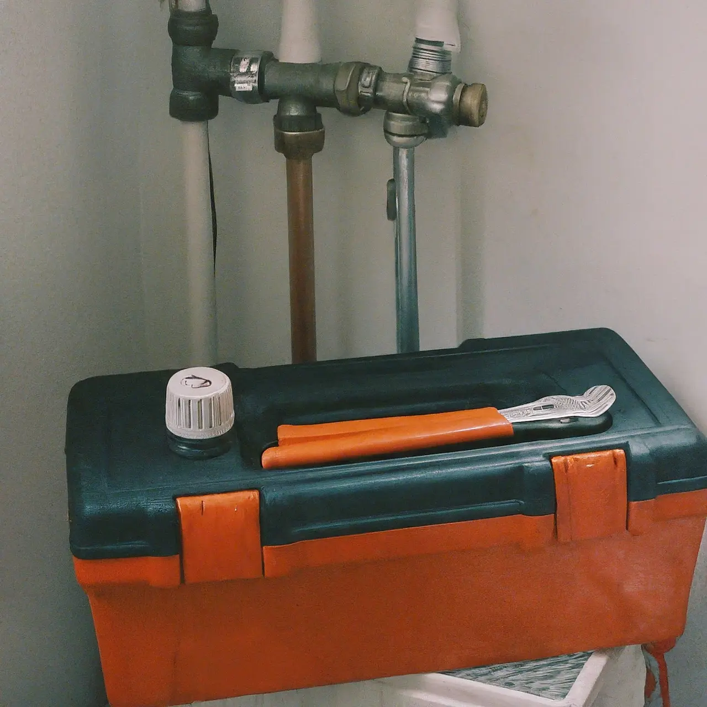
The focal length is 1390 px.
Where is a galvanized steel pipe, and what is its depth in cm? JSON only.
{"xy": [406, 252], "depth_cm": 102.9}
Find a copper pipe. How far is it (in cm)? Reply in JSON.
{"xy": [301, 260], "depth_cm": 105.9}
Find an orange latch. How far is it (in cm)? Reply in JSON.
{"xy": [221, 537], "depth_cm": 82.3}
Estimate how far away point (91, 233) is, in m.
1.024
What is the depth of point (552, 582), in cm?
88.2
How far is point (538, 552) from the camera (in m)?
0.872
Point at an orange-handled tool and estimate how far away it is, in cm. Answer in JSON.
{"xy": [423, 431], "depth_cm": 86.8}
